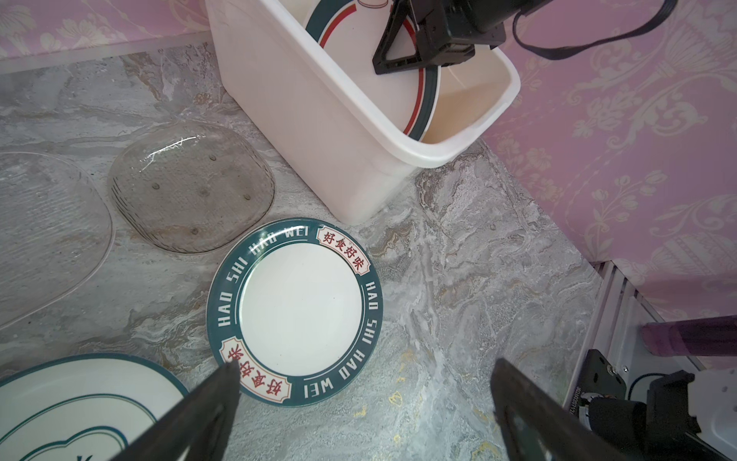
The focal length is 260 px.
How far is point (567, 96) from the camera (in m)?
0.465
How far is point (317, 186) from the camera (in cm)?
32.7
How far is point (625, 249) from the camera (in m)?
0.513
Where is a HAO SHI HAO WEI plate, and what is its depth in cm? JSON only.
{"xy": [295, 304], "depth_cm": 28.4}
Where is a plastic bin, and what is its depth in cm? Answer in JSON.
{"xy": [339, 141], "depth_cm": 23.8}
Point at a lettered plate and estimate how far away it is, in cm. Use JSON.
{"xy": [78, 405], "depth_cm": 19.8}
